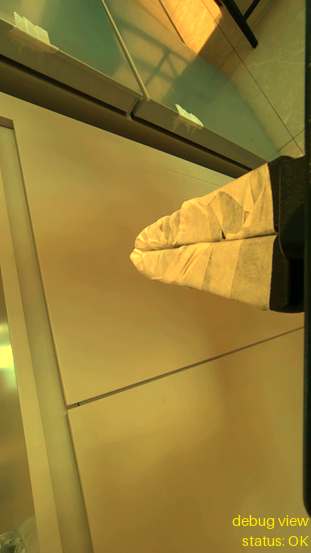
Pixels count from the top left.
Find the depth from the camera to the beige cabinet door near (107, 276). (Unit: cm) approx. 45.0 cm
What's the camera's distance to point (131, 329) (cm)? approx. 43.1 cm
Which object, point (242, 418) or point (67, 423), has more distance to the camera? point (242, 418)
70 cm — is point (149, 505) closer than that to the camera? yes
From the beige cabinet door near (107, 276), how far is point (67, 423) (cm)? approx. 21.0 cm
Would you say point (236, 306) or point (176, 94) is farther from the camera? point (176, 94)
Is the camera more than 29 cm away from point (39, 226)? yes
